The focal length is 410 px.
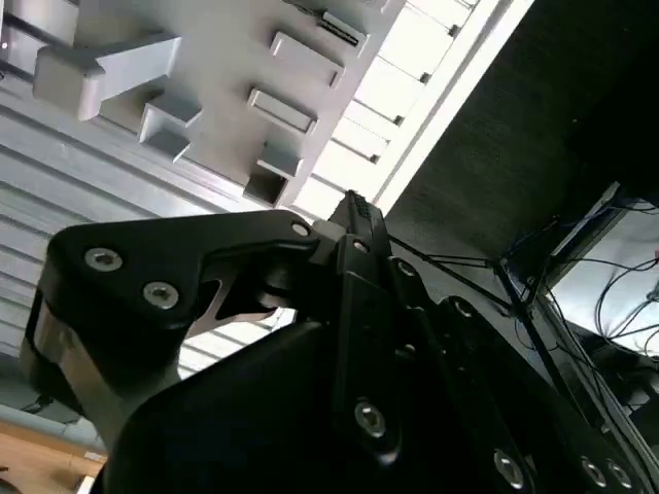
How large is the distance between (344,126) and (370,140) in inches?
1.00

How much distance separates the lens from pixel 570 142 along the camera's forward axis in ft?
3.905

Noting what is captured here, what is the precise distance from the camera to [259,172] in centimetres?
37.7

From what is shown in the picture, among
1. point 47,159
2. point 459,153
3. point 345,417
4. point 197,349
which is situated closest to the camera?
point 345,417

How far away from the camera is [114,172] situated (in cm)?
38.7

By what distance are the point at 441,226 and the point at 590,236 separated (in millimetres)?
432

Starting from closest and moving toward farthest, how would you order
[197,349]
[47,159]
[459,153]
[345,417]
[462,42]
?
[345,417]
[462,42]
[47,159]
[197,349]
[459,153]

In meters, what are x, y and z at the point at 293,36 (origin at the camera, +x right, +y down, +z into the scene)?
(-0.027, -0.161, 0.315)

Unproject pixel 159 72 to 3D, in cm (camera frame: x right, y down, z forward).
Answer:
(-13.4, -13.6, 32.1)

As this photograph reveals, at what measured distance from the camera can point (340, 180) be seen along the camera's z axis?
0.377 metres

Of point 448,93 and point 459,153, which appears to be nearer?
point 448,93

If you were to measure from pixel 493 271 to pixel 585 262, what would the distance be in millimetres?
270

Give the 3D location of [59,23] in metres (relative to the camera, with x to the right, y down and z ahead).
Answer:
(-0.213, -0.174, 0.319)

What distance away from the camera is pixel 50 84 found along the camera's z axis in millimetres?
229

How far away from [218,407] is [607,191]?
1408 millimetres

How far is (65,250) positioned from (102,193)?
0.374 metres

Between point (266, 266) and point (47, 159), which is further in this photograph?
point (47, 159)

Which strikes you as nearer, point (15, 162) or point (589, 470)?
point (589, 470)

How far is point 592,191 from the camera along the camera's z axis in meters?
1.266

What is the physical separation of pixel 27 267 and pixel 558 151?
1308mm

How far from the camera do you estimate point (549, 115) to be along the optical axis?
1151mm

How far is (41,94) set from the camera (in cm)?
23.1

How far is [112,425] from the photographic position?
0.066m
